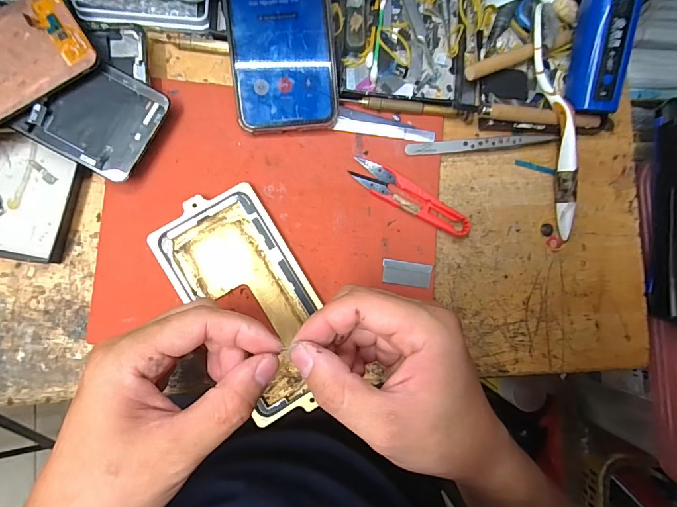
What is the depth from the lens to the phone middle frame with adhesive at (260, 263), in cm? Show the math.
Edges: (189, 198), (315, 408)
Actual size across the view ≈ 18.1 cm
Size in pixels = √((315 − 189)² + (408 − 198)²) = 245 px
Focal length ≈ 390 px
Depth = focal length × actual size / size in pixels = 390 × 18.1 / 245 = 28.8 cm
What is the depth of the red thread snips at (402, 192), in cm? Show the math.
Edges: (355, 159), (470, 227)
Actual size across the view ≈ 10.3 cm
Size in pixels = √((470 − 355)² + (227 − 159)²) = 134 px
Depth = focal length × actual size / size in pixels = 390 × 10.3 / 134 = 30.0 cm
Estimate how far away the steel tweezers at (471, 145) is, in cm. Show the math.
Edges: (404, 150), (558, 138)
Actual size across the view ≈ 12.1 cm
Size in pixels = √((558 − 404)² + (150 − 138)²) = 154 px
Depth = focal length × actual size / size in pixels = 390 × 12.1 / 154 = 30.6 cm
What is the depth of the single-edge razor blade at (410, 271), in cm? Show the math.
Edges: (382, 270), (431, 277)
Actual size across the view ≈ 3.8 cm
Size in pixels = √((431 − 382)² + (277 − 270)²) = 49 px
Depth = focal length × actual size / size in pixels = 390 × 3.8 / 49 = 30.2 cm
